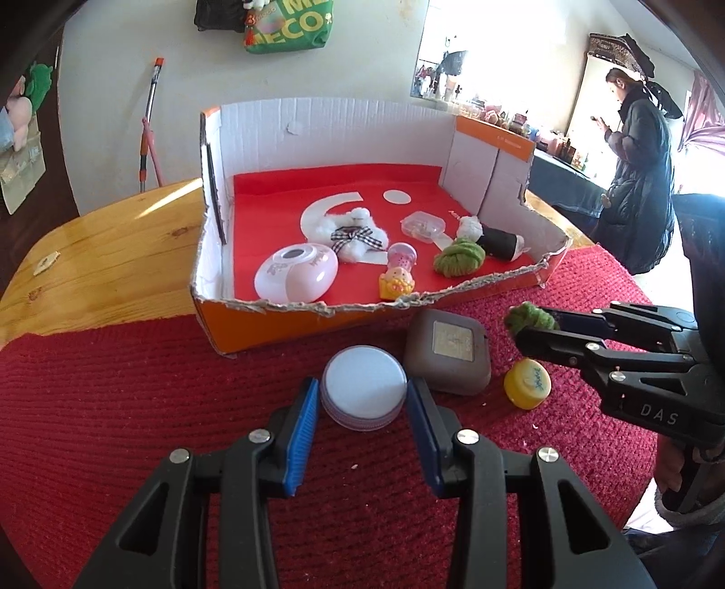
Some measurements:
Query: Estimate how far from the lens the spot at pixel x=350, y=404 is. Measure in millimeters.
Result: Around 108 mm.
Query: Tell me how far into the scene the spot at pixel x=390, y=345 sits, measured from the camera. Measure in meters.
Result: Around 0.158 m.
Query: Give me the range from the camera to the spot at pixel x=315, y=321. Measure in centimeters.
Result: Around 12.5 cm.
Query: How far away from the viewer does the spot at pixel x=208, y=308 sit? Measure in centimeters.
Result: Around 10.7 cm.
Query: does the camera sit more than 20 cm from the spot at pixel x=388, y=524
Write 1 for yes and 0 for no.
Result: 0
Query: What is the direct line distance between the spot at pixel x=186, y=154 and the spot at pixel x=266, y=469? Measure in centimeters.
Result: Around 134.5 cm.
